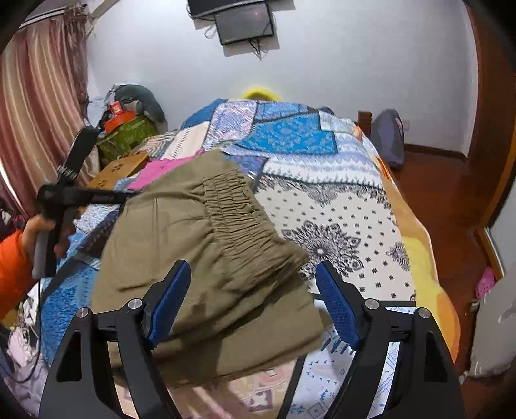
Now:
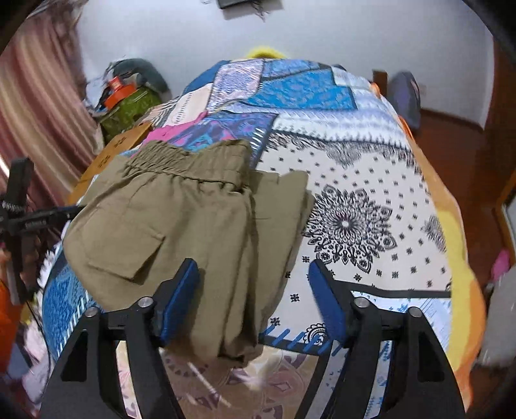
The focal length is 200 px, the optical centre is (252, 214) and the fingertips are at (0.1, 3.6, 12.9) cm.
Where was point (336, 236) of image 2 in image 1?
[312, 260]
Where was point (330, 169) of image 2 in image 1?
[309, 208]
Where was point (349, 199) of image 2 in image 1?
[325, 232]
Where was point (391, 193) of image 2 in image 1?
[361, 226]
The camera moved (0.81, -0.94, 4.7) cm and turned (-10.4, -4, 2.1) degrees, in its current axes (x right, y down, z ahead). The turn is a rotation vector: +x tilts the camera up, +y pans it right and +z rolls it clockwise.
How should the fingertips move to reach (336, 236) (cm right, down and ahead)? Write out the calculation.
In image 1: (312, 260)
Lens distortion: too large to triangulate
Depth by eye ~ 17.2 cm
Right of the camera ~ 7.7 cm
Down from the camera ~ 2.0 cm
From the fingertips = (right, down, depth) - fingertips = (7.7, 2.0, 17.2) - (0.1, 3.6, 12.9) = (7.6, -1.6, 4.3) cm
Between the fingers? no
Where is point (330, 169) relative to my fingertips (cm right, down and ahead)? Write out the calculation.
In image 1: (309, 208)
Lens distortion: small
Corrected for the turn = (309, 208) rotated by (10.4, 4, -2.1) degrees = (325, 168)
Shift in x = 325 - 330 = -5 px, too small to triangulate
Depth by eye ~ 23.3 cm
Right of the camera ~ 9.8 cm
Down from the camera ~ -5.6 cm
From the fingertips = (right, down, depth) - fingertips = (9.8, -5.6, 23.3) - (0.1, 3.6, 12.9) = (9.7, -9.2, 10.4) cm
Between the fingers? no
